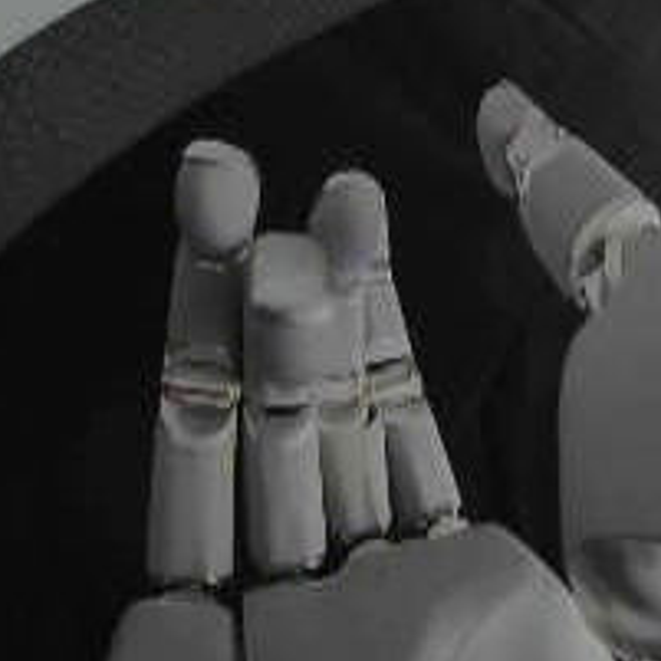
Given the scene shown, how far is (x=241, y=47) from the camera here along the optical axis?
0.30m

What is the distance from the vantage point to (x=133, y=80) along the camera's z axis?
0.24 m

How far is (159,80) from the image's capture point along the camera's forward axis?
0.26 m

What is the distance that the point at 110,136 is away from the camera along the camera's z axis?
26.5cm

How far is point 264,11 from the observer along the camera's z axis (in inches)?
11.41
